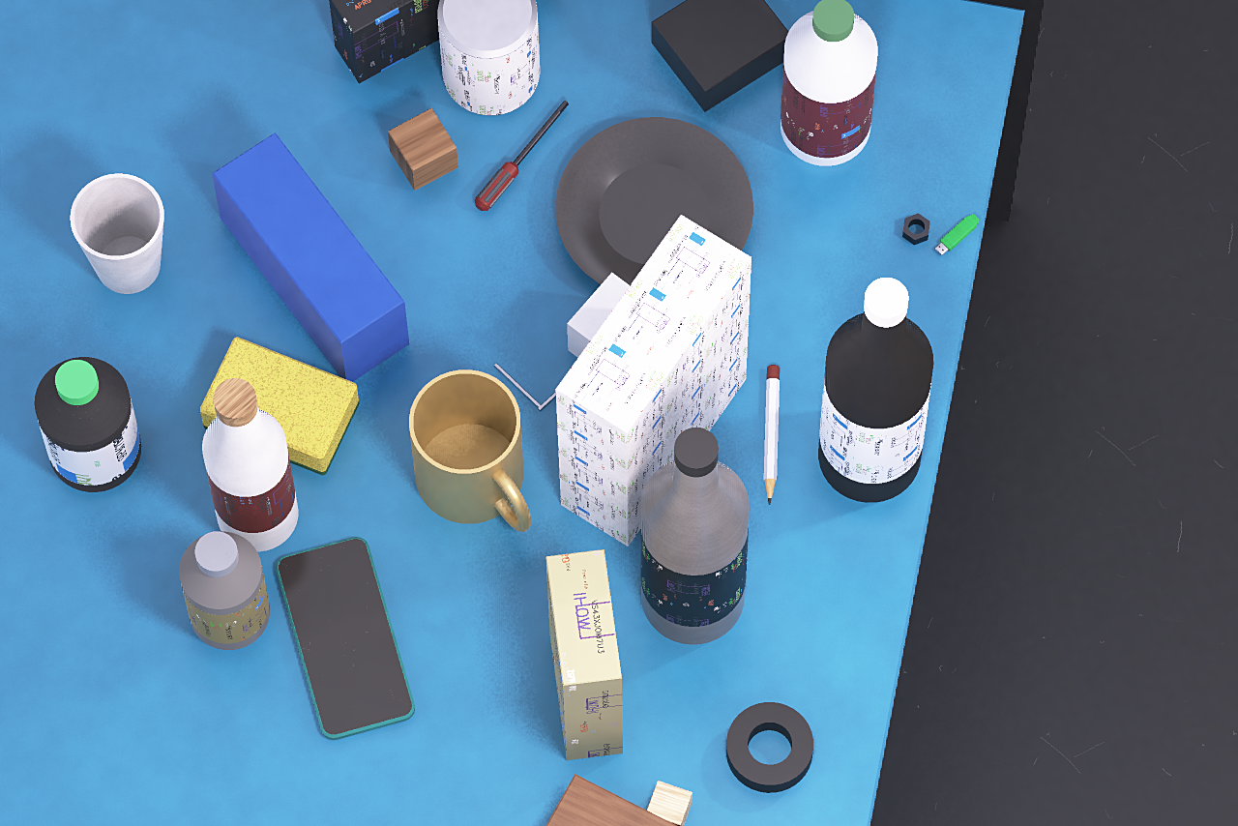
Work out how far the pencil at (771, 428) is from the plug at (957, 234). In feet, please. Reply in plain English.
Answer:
0.7 ft
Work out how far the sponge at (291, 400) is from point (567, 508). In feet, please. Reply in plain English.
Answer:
0.7 ft
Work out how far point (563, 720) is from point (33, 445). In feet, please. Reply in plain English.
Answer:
1.5 ft
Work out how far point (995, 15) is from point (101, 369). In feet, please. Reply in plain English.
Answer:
2.5 ft
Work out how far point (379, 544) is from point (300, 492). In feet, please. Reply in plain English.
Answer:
0.2 ft
